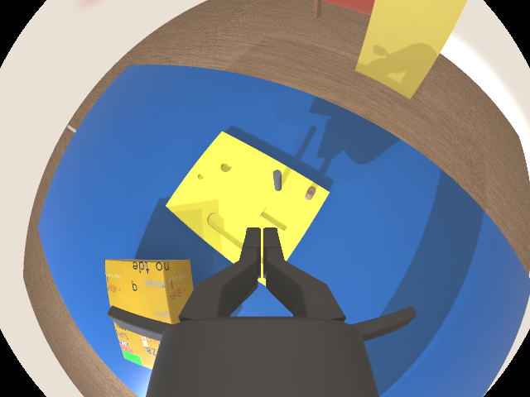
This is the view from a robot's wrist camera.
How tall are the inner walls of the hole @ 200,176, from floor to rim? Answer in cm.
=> Approximately 0.3 centimetres
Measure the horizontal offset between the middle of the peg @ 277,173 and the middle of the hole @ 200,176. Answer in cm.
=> Approximately 8.4 centimetres
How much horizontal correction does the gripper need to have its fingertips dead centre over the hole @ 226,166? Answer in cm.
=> Approximately 9.2 centimetres
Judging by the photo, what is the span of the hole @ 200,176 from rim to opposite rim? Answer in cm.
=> Approximately 0.8 centimetres
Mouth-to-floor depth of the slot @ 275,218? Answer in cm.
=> Approximately 0.3 centimetres
